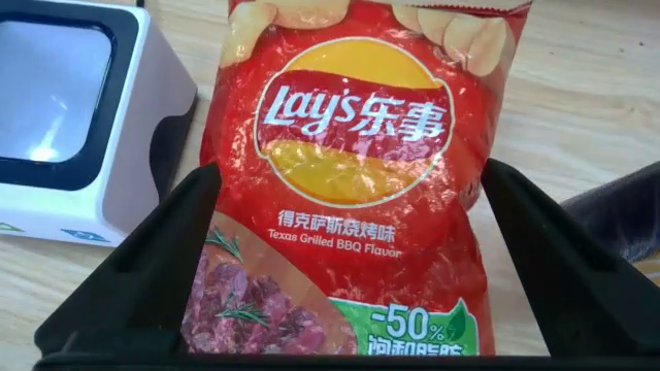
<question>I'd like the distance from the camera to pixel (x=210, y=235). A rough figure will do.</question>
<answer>About 14 cm.</answer>
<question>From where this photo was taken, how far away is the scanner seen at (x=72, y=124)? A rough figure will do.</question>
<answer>About 16 cm.</answer>
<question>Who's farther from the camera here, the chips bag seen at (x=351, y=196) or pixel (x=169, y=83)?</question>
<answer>Pixel (x=169, y=83).</answer>
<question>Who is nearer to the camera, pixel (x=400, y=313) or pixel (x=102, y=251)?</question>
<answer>Pixel (x=400, y=313).</answer>
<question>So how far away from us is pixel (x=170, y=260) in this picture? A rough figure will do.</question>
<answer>About 8 cm.</answer>
